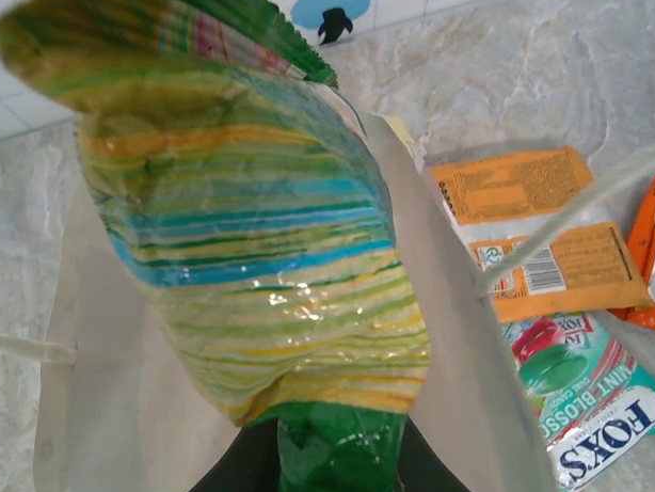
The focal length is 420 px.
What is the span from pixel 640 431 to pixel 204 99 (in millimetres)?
374

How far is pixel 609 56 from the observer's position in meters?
0.428

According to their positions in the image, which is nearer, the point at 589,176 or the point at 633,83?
the point at 589,176

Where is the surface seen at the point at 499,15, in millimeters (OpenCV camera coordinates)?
(188, -251, 456)

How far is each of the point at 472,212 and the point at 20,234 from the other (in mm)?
461

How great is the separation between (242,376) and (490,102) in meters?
0.427

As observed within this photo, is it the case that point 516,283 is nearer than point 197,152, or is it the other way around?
point 197,152

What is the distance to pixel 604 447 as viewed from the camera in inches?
11.84

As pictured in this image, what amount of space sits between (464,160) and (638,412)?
9.85 inches

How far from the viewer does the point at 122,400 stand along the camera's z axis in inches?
12.55

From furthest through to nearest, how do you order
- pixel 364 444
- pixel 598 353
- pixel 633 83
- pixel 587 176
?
pixel 633 83 → pixel 587 176 → pixel 598 353 → pixel 364 444

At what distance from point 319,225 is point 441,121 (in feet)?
1.261

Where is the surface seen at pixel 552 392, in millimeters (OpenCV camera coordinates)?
(171, 111, 315)

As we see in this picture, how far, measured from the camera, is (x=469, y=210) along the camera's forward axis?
0.355 metres

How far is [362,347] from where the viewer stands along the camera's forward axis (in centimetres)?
8.2

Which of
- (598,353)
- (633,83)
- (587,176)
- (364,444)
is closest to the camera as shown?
(364,444)

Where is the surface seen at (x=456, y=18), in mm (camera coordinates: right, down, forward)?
(142, -250, 461)

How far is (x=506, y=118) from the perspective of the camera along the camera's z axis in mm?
420

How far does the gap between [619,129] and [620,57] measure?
0.276ft

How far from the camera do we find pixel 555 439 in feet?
1.005

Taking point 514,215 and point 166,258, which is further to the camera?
point 514,215

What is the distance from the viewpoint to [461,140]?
41.9cm

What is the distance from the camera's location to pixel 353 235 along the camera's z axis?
8.5cm
